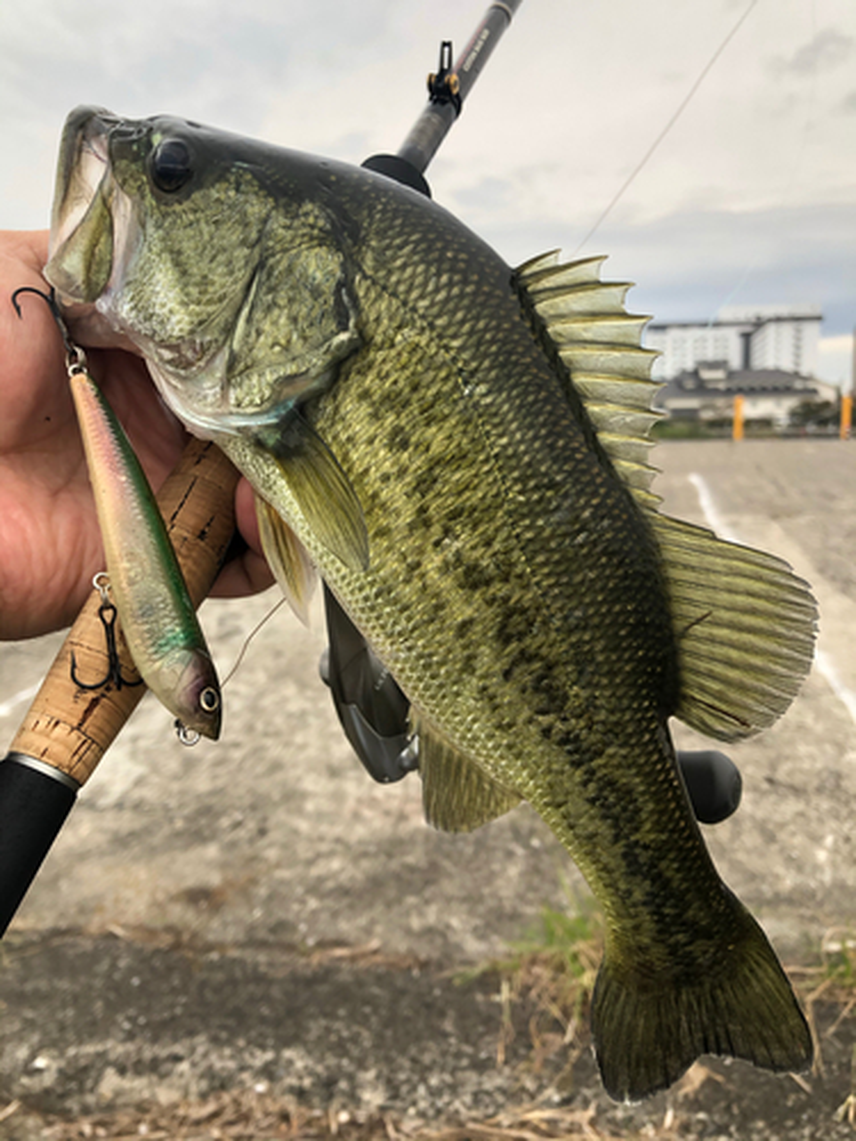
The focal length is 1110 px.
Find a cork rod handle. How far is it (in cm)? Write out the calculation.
Location: (108, 706)
Edges: (44, 761), (227, 459)
Apparent span = sqrt((227 - 44)**2 + (761 - 459)**2) = 353 px
Actual span ~ 9.0 cm
Distance from the camera = focal length * actual span / apparent span = 1110 * 9.0 / 353 = 28.3 cm
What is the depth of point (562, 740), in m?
0.275
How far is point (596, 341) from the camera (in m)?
0.278
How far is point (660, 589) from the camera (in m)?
0.280
